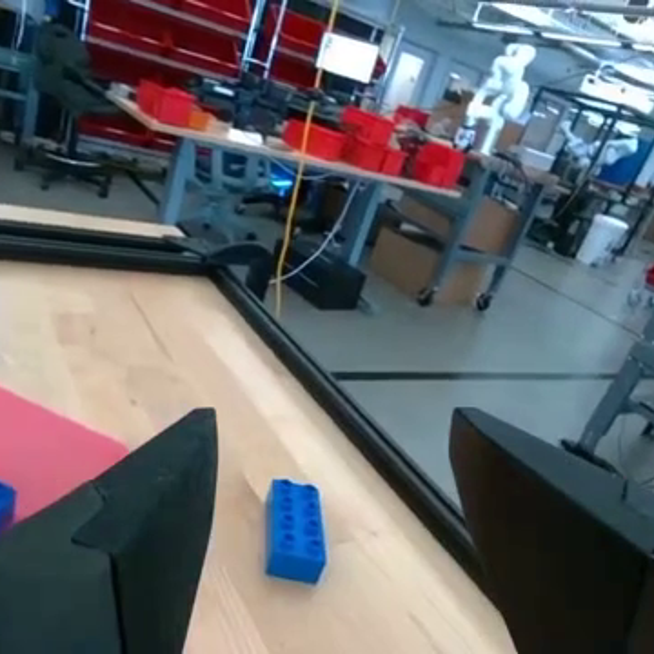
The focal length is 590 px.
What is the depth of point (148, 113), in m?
2.420
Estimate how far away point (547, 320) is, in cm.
431.6
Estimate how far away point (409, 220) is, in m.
3.928
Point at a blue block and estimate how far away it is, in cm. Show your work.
Pixel: (297, 542)
Endpoints: (295, 580), (298, 483)
Size in pixels = sqrt((298 - 295)^2 + (580 - 483)^2) = 97 px
Actual size ≈ 6.1 cm
Depth = focal length * actual size / size in pixels = 590 * 6.1 / 97 = 37.1 cm
